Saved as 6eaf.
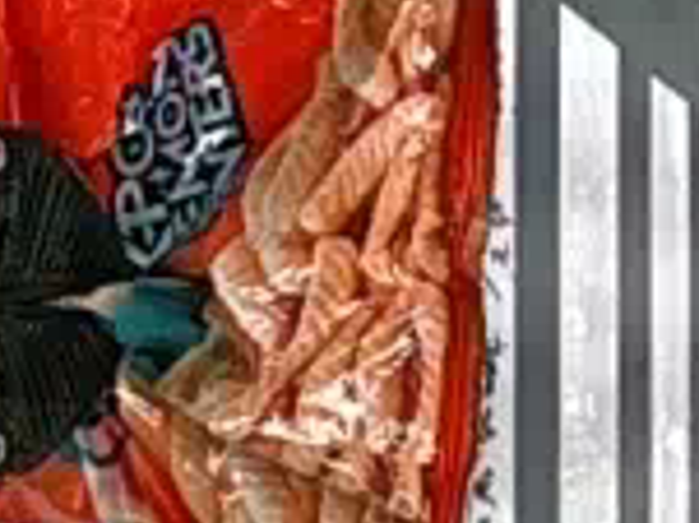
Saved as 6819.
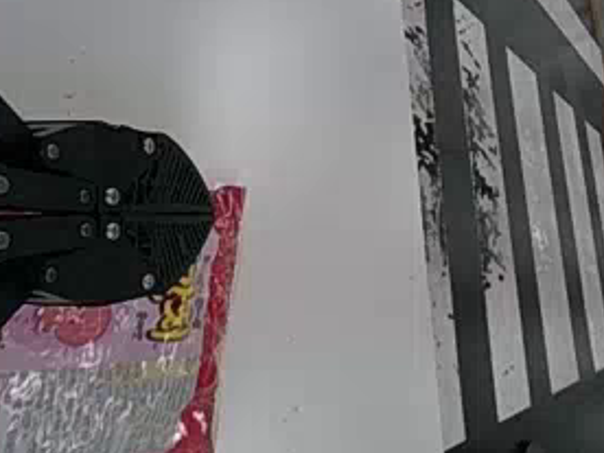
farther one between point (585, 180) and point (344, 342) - point (585, 180)
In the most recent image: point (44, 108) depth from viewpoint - 1.0 feet
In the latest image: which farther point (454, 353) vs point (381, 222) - point (454, 353)
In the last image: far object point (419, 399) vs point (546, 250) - point (546, 250)
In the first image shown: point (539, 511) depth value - 9.6 feet
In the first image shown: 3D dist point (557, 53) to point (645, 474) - 5.5 feet
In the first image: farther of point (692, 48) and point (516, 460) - point (692, 48)
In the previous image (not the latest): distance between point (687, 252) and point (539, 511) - 6.0 feet
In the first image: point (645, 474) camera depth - 12.3 feet
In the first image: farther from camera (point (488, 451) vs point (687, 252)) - point (687, 252)
